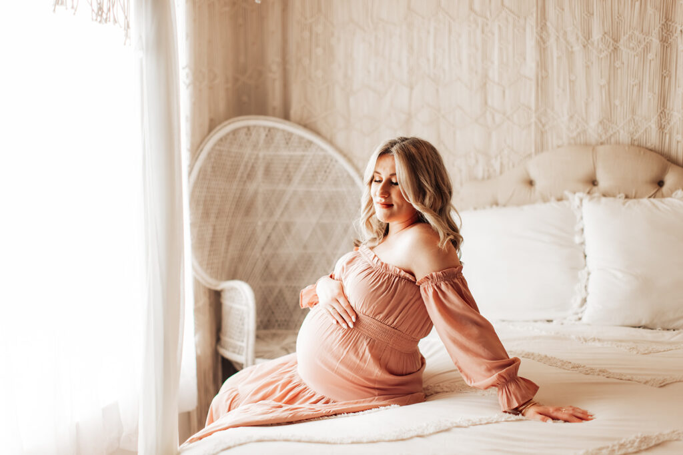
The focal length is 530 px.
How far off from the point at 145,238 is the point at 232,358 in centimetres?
130

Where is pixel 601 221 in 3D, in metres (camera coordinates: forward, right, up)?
(2.10, 1.03, 0.02)

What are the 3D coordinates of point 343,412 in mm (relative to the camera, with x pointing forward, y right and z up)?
(1295, 4, -450)

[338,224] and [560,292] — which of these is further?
[338,224]

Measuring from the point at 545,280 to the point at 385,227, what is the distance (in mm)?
898

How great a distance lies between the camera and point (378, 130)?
262cm

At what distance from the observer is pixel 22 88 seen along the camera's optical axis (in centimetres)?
128

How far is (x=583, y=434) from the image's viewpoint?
1074 mm

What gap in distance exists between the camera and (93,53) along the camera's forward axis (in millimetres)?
1557

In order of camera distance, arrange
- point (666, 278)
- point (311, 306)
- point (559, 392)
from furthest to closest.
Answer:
point (666, 278) > point (311, 306) > point (559, 392)

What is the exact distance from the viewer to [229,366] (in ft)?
8.55

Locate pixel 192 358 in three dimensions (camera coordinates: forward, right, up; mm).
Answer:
(2174, -610, -535)

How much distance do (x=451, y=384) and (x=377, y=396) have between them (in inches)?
9.8

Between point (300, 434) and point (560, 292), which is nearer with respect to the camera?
point (300, 434)

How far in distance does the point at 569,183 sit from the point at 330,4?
1.43 metres

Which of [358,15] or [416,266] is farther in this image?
[358,15]

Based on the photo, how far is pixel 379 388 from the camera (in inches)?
52.6

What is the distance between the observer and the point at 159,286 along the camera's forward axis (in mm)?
1161

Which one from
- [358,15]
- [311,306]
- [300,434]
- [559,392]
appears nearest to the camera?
[300,434]

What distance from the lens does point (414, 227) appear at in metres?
1.36

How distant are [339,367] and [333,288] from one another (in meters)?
0.21

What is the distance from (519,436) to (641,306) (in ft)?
3.72

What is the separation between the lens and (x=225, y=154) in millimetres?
2469
